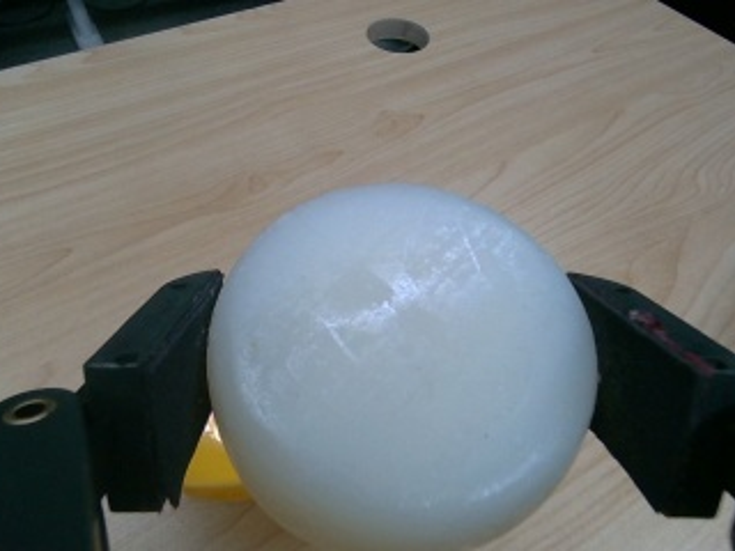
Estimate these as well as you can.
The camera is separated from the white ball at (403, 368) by 75 millimetres.
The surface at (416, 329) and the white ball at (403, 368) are 6 millimetres apart.
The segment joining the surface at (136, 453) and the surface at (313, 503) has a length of 25 millimetres.
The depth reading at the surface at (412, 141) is 324 millimetres.
